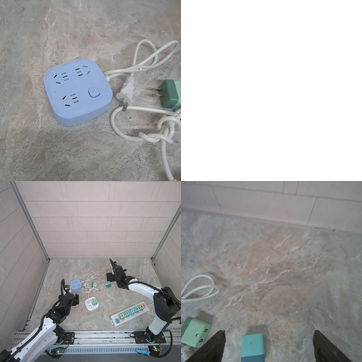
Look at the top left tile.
> How wide must the gripper open to fit around the blue square socket at pixel [78, 91]? In centimeters, please.
Around 9.7 centimetres
